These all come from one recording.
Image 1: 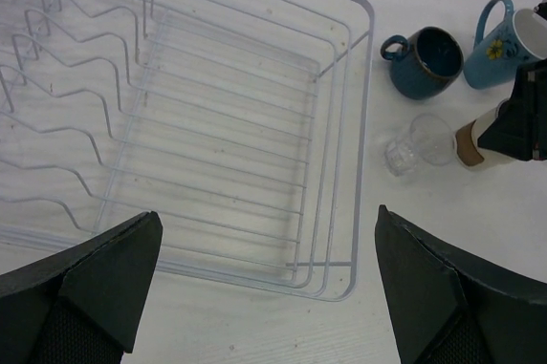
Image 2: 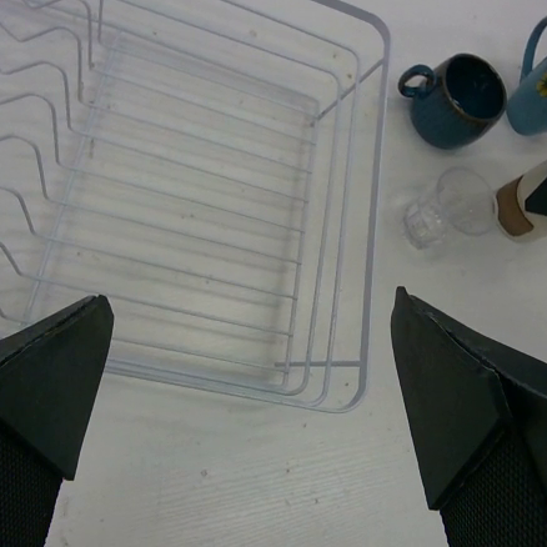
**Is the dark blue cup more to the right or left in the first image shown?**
right

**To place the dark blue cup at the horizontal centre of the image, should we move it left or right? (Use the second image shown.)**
left

